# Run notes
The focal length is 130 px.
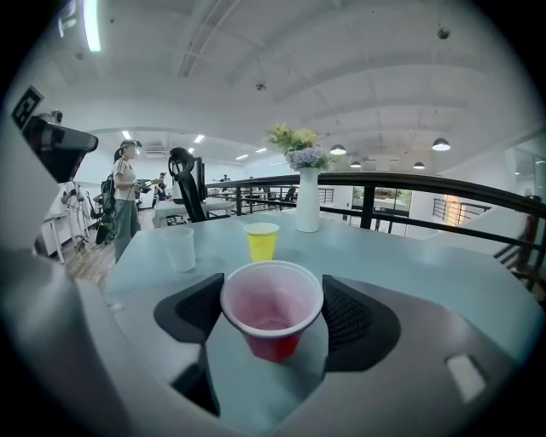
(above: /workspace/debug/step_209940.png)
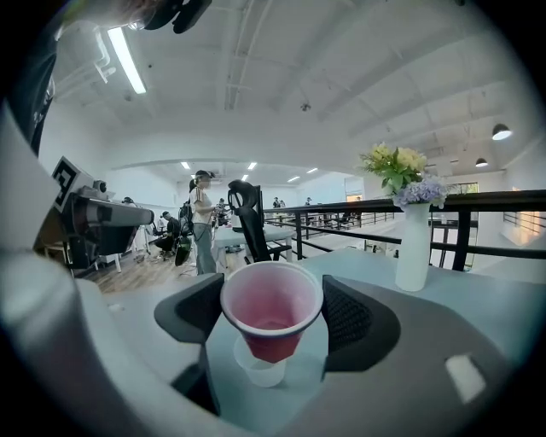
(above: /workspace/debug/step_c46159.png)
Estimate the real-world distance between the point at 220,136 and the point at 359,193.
~4.99m.
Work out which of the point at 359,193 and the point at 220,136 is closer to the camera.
The point at 220,136.
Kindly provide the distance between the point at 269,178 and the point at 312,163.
~2.15m.
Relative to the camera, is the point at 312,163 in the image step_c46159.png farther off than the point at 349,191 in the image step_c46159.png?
No.
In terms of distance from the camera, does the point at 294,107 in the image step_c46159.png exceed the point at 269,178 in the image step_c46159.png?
No.
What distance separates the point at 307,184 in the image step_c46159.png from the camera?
~5.27m.
